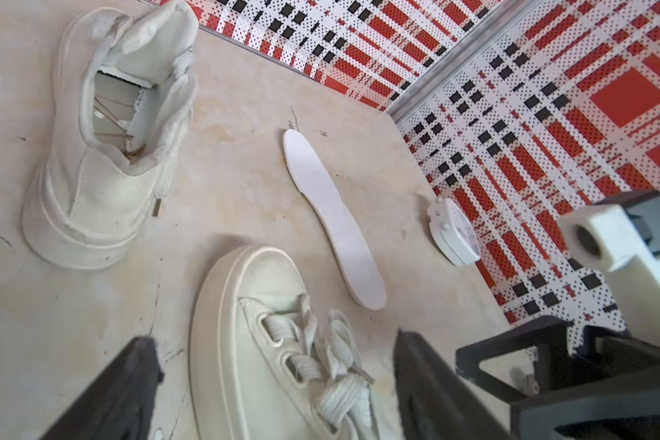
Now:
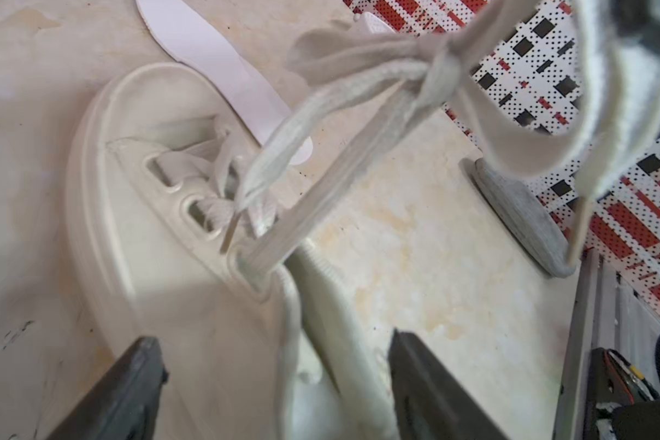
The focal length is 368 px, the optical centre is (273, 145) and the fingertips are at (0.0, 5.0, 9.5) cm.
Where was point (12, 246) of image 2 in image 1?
[181, 289]
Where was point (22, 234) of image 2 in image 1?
[187, 282]
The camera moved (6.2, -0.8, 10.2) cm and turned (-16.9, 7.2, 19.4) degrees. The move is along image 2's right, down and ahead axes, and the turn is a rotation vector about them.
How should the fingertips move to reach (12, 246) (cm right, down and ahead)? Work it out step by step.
In image 1: (181, 289)
Lens distortion: small
Without the rotation = (181, 289) rotated by (16.9, -7.2, -19.4) degrees = (174, 206)
Disparity in x = 174 − 12 = 162 px
Pixels from centre = 174 − 273 = -99 px
Depth = (focal length × move right − pixels from centre × move ahead) ÷ disparity = (368 × 6.2 − (-99) × 10.2) ÷ 162 = (2281.6 − (-1009.8)) ÷ 162 = 3291.4 ÷ 162 = 20.3 cm
Right of the camera ≈ -14.5 cm
Down from the camera ≈ 5.2 cm
Offset = (right, down, depth) − fingertips = (-14.5, 5.2, 20.3) − (0.0, 5.0, 9.5) = (-14.5, 0.2, 10.8) cm
Would closing now pinch that exact spot? no
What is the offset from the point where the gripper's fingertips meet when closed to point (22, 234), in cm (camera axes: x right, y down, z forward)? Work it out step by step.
In image 1: (187, 282)
Lens distortion: small
Without the rotation = (187, 282) rotated by (16.9, -7.2, -19.4) degrees = (177, 199)
Disparity in x = 177 − 22 = 155 px
Pixels from centre = 177 − 273 = -96 px
Depth = (focal length × move right − pixels from centre × move ahead) ÷ disparity = (368 × 6.2 − (-96) × 10.2) ÷ 155 = (2281.6 − (-979.2)) ÷ 155 = 3260.8 ÷ 155 = 21.0 cm
Right of the camera ≈ -14.4 cm
Down from the camera ≈ 4.7 cm
Offset = (right, down, depth) − fingertips = (-14.4, 4.7, 21.0) − (0.0, 5.0, 9.5) = (-14.4, -0.3, 11.5) cm
Would closing now pinch that exact spot? no
